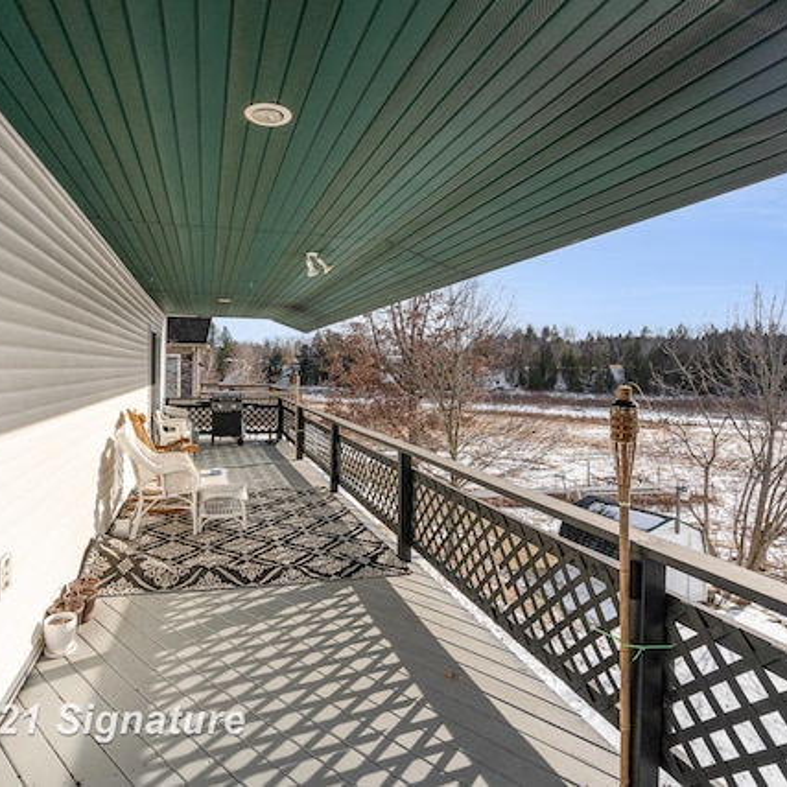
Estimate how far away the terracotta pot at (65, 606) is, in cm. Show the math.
Edge pixels: (47, 609), (84, 609)
Actual span ≈ 20.9 cm
Apparent span = 84 - 47 = 37 px
Focal length ≈ 550 px
Depth = focal length * actual span / apparent span = 550 * 20.9 / 37 = 310.7 cm
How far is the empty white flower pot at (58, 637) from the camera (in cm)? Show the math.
Edge pixels: (60, 611), (60, 657)
Actual span ≈ 23.6 cm
Apparent span = 657 - 611 = 46 px
Depth = focal length * actual span / apparent span = 550 * 23.6 / 46 = 282.2 cm
